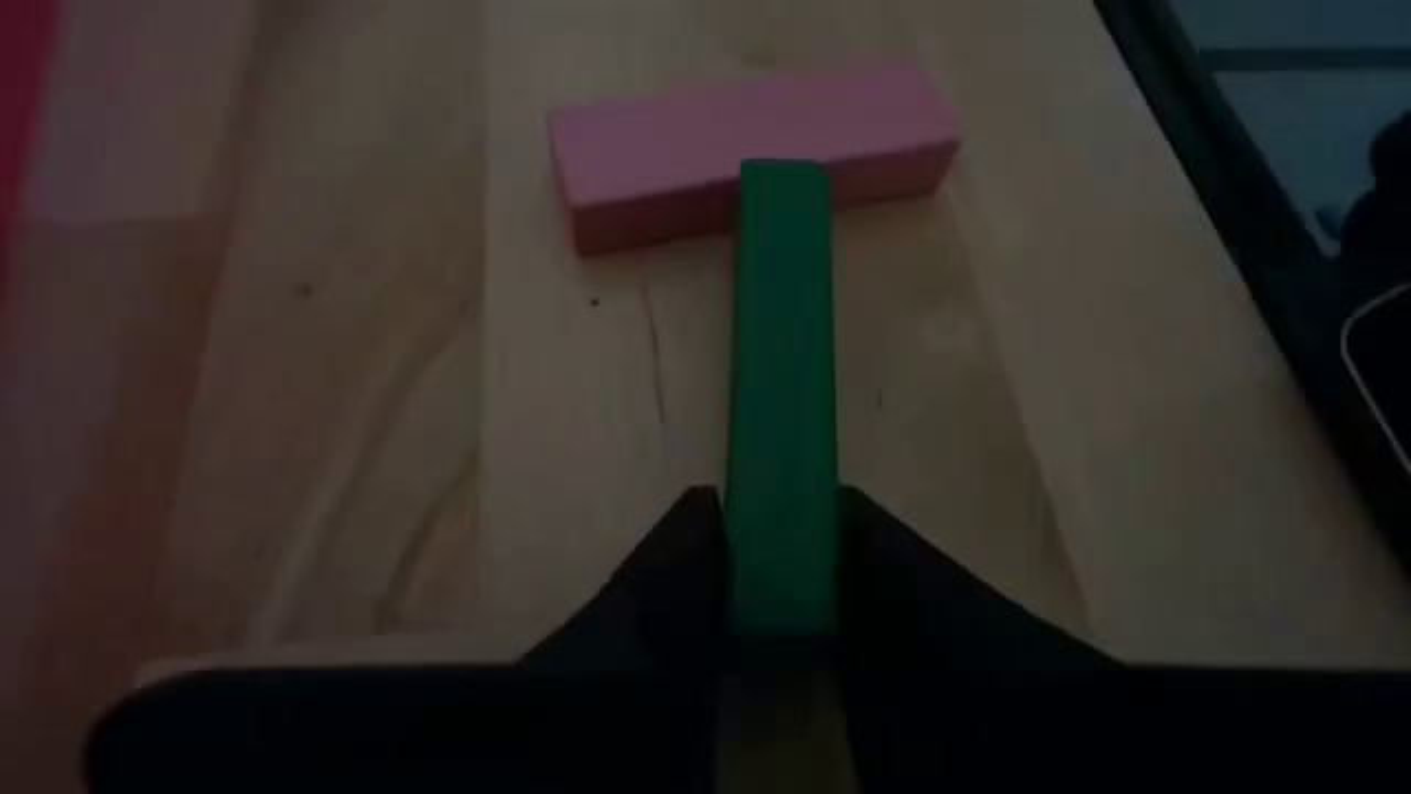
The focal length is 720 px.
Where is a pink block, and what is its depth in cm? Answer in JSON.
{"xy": [649, 153], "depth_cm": 12.1}
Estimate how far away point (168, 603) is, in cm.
9.6
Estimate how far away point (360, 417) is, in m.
0.110
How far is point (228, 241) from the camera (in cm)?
12.2
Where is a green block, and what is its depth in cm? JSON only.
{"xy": [781, 488], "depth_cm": 9.1}
